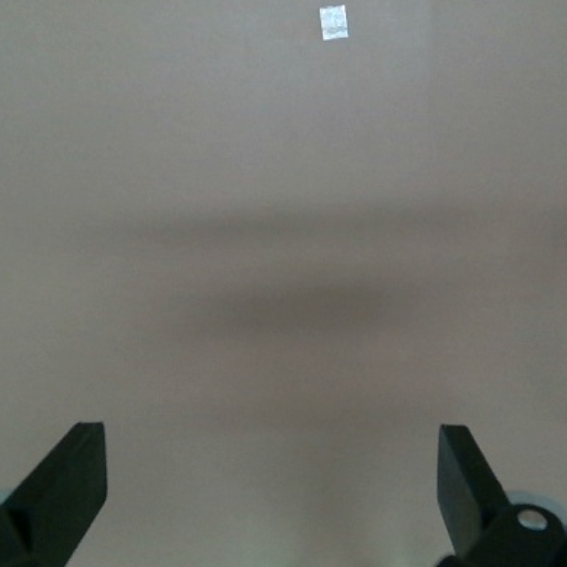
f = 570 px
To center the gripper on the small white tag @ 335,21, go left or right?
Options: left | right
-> right
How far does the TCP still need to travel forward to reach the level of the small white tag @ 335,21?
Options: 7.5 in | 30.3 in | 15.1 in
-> 15.1 in
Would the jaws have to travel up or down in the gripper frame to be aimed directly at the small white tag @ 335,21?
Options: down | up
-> up
